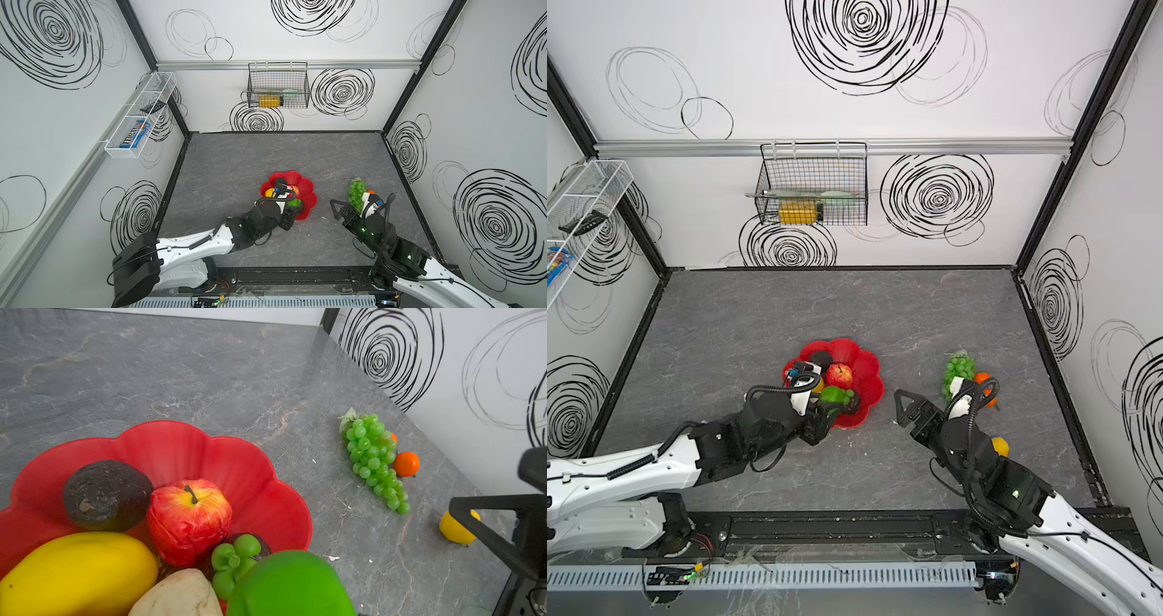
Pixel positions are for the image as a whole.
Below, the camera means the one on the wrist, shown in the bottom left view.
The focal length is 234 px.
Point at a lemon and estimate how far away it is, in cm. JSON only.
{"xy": [74, 579], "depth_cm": 14.5}
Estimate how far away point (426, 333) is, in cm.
55.1
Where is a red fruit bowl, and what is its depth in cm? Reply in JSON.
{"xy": [184, 448], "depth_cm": 26.4}
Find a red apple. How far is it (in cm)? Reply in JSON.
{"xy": [189, 518], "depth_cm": 18.9}
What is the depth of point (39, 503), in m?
0.18
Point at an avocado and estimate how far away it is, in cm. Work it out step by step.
Location: (106, 494)
Opposite edges: (105, 531), (110, 459)
Size in the image = √((110 - 105)² + (531 - 459)²) = 72 px
Actual size ≈ 5.6 cm
Depth = focal length × actual size / size in the image = 234 × 5.6 / 72 = 18.2 cm
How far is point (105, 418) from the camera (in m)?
0.29
